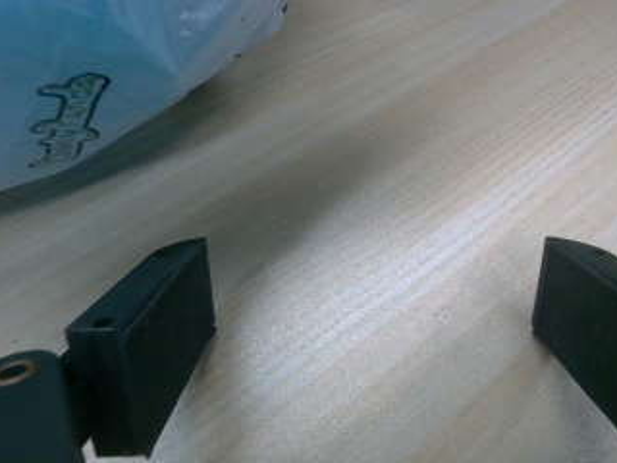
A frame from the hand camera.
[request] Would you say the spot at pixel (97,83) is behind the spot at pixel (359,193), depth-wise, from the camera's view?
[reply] no
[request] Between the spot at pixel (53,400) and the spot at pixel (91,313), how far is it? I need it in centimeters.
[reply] 1.4 cm
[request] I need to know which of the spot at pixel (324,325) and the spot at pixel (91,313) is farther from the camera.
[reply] the spot at pixel (324,325)
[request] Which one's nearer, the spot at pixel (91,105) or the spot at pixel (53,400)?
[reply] the spot at pixel (53,400)
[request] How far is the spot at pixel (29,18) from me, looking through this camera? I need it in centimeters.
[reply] 6.9 cm
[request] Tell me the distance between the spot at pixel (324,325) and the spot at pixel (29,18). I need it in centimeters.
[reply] 8.2 cm
